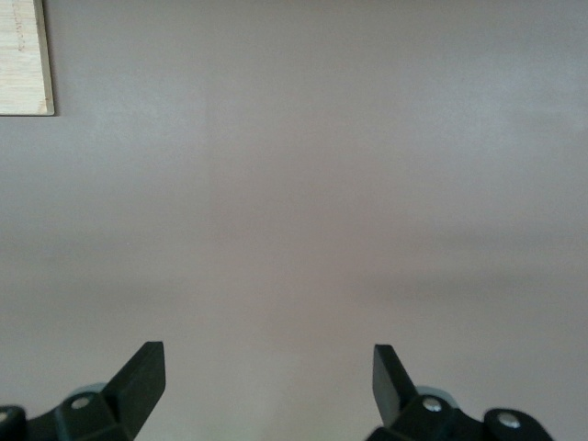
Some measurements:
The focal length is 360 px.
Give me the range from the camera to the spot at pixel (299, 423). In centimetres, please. Its depth is about 63.7 cm.
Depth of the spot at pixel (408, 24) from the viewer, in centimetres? Maybe 51.4 cm.
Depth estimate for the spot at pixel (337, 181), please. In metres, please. 0.557 m from the camera.
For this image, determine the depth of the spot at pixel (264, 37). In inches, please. Close to 20.5 in.
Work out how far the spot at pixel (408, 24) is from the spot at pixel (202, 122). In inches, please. Roughly 13.3 in.
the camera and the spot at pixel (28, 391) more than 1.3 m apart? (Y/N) N
